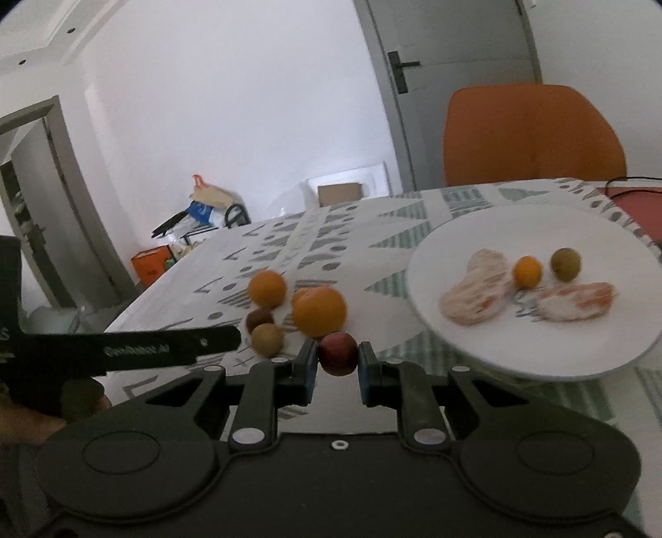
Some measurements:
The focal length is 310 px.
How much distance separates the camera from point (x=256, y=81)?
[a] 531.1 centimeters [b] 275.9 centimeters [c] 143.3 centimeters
[c] 143.3 centimeters
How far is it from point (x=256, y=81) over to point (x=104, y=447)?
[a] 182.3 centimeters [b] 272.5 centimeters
[a] 182.3 centimeters
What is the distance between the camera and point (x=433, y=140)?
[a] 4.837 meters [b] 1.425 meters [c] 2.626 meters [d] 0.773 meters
[b] 1.425 meters
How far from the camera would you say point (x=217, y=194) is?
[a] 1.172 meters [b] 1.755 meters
[b] 1.755 meters
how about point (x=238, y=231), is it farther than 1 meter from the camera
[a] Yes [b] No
[b] No
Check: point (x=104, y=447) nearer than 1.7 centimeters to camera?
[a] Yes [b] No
[b] No
